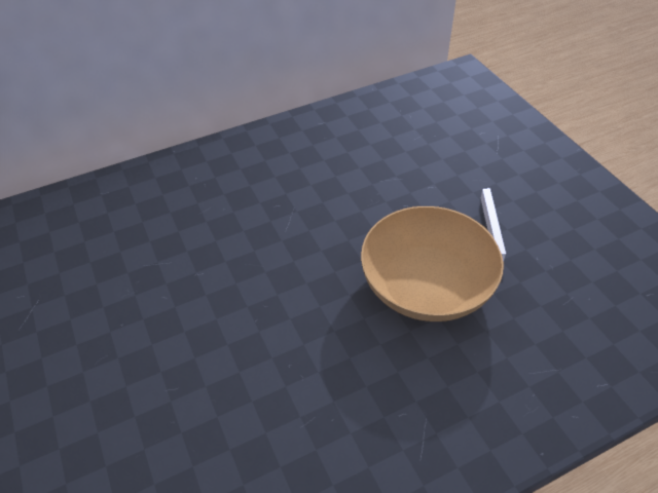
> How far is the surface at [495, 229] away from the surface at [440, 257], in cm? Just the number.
8.8
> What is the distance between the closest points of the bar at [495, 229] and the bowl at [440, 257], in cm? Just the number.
2.4
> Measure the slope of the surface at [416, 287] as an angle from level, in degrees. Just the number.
0
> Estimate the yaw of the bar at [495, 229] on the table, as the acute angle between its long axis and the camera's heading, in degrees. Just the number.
2
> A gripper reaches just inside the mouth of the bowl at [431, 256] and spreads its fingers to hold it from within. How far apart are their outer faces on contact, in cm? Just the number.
17.1
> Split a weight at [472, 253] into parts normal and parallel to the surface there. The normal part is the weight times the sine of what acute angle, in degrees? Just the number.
43
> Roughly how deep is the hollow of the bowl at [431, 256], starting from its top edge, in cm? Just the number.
4.7
